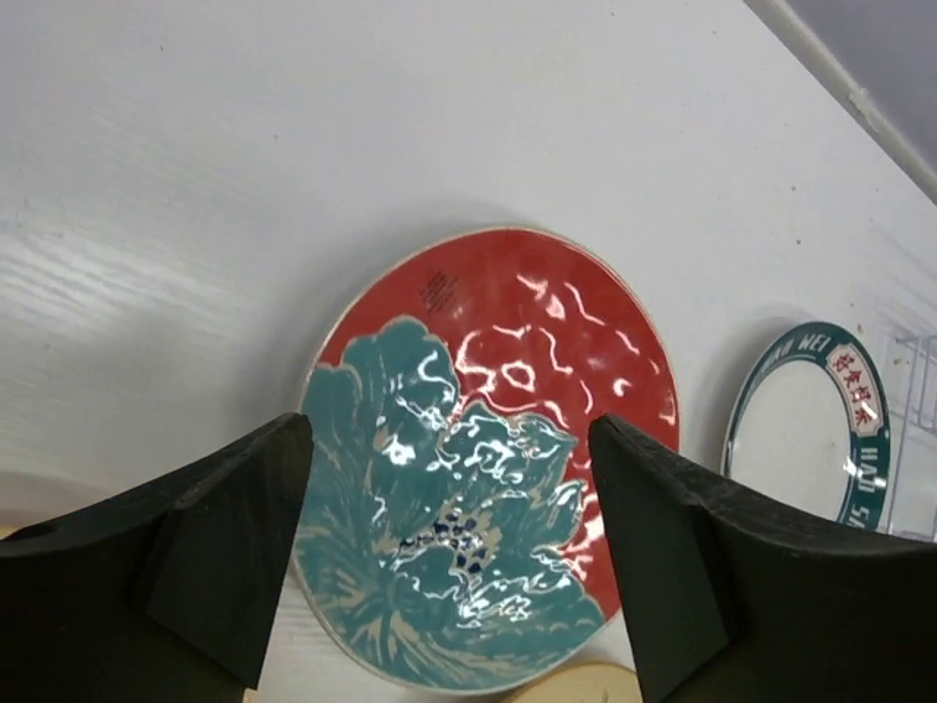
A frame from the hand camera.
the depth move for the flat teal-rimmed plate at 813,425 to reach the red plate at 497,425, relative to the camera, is closer
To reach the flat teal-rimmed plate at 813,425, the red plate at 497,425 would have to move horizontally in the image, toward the right.
